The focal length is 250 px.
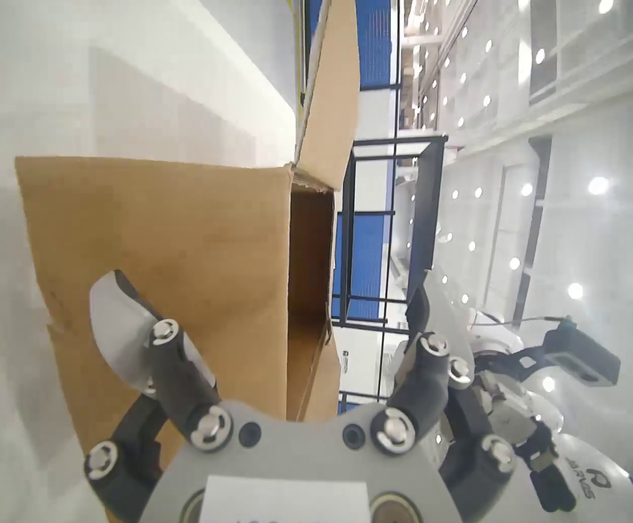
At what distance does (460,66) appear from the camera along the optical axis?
5.010 m

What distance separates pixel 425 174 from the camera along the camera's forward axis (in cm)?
103.1

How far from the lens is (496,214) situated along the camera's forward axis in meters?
5.329

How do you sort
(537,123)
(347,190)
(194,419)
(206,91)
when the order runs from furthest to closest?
1. (537,123)
2. (347,190)
3. (206,91)
4. (194,419)

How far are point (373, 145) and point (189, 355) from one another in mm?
1016

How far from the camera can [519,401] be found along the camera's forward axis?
0.843ft

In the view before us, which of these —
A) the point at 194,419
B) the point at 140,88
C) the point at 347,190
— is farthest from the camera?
the point at 347,190

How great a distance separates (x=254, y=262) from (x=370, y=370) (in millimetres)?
4137

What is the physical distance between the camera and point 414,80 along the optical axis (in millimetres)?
5194

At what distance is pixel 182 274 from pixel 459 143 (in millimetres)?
6730

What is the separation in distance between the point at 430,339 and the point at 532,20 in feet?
21.639

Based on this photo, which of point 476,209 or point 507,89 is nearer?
point 507,89

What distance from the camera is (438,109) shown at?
5.352 metres

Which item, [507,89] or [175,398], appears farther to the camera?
[507,89]

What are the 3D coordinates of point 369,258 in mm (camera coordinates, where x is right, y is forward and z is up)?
(671, 3162, 38)

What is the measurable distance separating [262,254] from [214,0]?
1.803 m

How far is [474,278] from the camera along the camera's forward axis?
579.8cm

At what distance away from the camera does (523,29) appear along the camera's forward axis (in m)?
3.887

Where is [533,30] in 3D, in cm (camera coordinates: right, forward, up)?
(368.7, 377.8, 388.3)

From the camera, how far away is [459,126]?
5376mm

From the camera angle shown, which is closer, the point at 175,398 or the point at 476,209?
the point at 175,398

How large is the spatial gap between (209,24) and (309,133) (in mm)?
300

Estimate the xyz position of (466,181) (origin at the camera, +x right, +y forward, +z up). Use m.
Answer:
(3.646, 6.007, 1.931)
